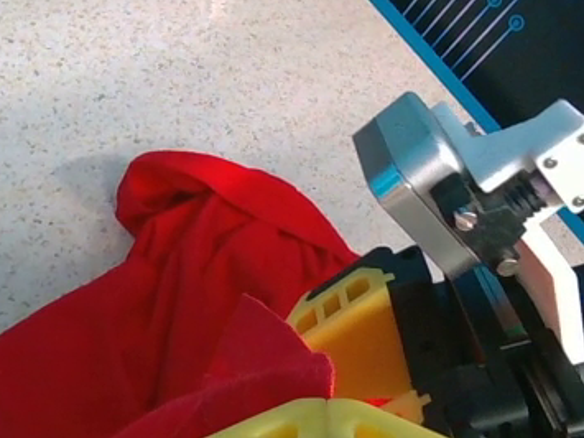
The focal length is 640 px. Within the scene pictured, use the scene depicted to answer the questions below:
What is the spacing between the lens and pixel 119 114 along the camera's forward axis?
18.72 inches

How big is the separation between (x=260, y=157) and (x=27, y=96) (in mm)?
178

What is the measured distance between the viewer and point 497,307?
0.621 ft

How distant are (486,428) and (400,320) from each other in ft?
0.196

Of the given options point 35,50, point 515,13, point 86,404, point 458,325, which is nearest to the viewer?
point 458,325

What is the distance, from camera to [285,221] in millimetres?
442

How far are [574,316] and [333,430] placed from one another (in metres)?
0.120

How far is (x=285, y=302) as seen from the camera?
38.6 centimetres

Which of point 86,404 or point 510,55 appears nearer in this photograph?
point 86,404

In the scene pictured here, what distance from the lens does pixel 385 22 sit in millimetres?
740

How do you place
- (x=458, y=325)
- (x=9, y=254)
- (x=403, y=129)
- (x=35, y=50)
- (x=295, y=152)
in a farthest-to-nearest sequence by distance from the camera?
(x=295, y=152) → (x=35, y=50) → (x=9, y=254) → (x=458, y=325) → (x=403, y=129)

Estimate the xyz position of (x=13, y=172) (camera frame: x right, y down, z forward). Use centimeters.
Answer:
(-17.5, -3.0, 40.9)

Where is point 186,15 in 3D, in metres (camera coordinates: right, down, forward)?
(-0.094, -0.183, 0.575)

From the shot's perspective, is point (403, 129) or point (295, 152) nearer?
point (403, 129)

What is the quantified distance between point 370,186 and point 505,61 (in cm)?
62.9

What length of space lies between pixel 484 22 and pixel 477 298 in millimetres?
607

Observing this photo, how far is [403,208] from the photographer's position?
0.158 meters

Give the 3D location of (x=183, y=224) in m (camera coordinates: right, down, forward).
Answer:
(-0.066, 0.003, 0.395)

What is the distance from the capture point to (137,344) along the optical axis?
1.123 feet

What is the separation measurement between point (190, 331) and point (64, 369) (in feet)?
0.211

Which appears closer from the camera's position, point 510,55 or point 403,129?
point 403,129

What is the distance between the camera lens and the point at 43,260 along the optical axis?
38.7 cm

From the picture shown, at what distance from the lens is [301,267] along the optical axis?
0.432 metres
